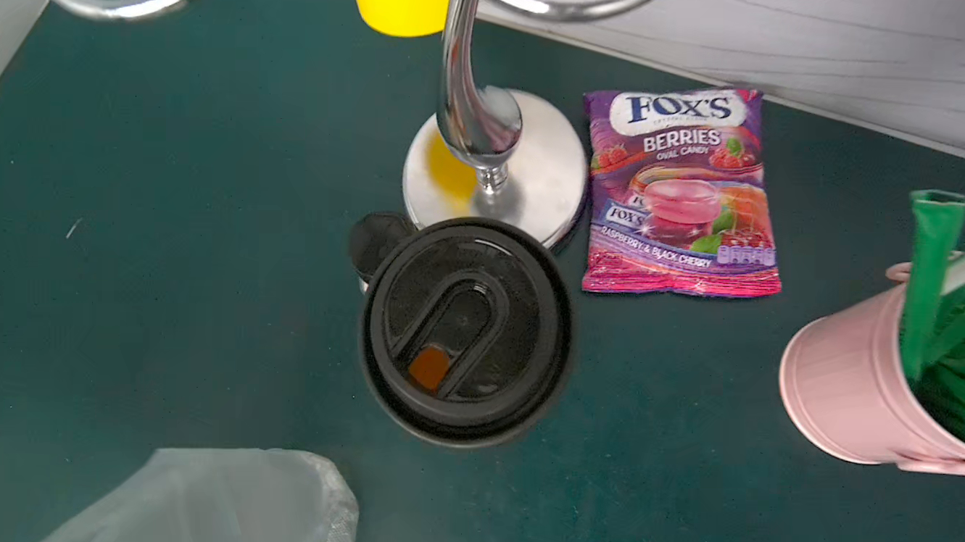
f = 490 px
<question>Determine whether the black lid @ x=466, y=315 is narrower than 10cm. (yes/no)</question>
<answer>yes</answer>
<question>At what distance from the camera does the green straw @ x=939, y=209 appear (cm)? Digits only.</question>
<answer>17.7</answer>
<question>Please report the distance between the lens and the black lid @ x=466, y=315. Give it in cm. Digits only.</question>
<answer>19.2</answer>
